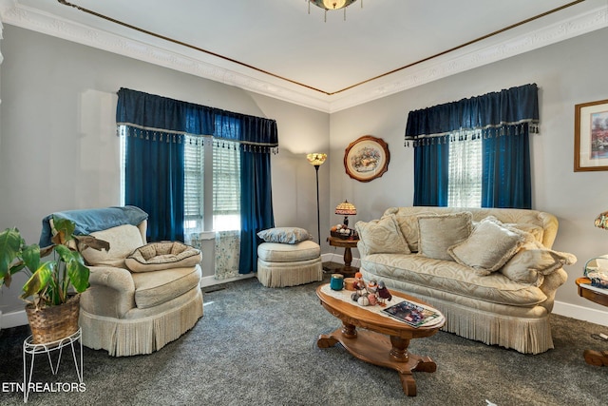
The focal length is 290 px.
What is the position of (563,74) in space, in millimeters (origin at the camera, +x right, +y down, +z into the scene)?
(2617, -1292, 2895)

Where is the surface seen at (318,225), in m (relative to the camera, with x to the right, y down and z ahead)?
(0.25, 0.39, 4.88)

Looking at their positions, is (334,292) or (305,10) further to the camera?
(305,10)

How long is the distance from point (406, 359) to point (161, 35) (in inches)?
149

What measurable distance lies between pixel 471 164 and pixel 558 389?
243 centimetres

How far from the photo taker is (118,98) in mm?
3137

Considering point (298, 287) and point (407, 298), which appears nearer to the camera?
point (407, 298)

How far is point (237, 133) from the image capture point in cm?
406

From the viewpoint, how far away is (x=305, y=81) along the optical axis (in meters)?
4.29

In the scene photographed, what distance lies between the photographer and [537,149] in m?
3.06

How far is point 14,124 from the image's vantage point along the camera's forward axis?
263 cm

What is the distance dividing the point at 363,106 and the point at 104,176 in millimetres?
3740

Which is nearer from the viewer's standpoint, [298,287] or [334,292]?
[334,292]

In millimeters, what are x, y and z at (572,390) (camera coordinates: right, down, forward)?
(1667, 1163, 1785)

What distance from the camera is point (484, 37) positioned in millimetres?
3105

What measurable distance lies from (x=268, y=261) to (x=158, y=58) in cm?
280

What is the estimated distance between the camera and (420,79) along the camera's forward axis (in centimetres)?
394

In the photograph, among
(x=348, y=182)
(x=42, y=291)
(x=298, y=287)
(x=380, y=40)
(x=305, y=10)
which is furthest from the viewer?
(x=348, y=182)

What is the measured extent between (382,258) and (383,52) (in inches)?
95.0

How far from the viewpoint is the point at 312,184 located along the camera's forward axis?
197 inches

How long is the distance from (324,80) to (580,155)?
310cm

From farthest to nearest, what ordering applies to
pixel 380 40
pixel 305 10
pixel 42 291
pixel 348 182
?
pixel 348 182 → pixel 380 40 → pixel 305 10 → pixel 42 291

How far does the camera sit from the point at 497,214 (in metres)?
3.06
